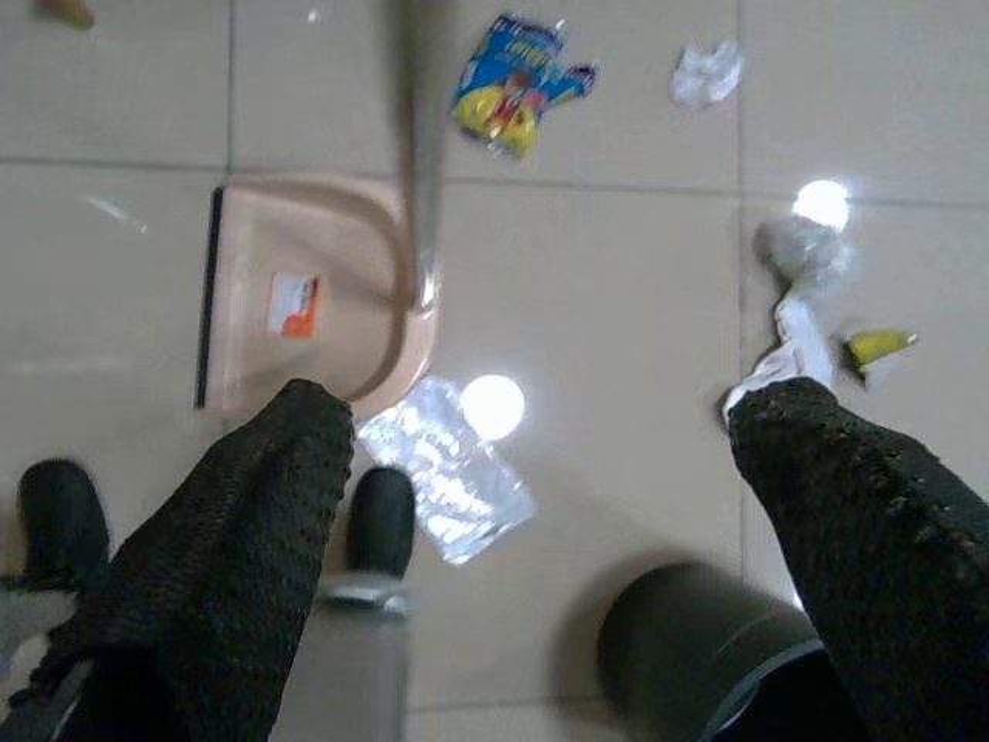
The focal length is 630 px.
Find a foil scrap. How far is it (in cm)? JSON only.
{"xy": [448, 462], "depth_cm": 65.3}
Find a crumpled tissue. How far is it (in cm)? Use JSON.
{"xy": [706, 73], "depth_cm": 67.9}
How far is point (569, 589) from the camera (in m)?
0.678
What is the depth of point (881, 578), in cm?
7.0
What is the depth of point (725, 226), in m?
0.689
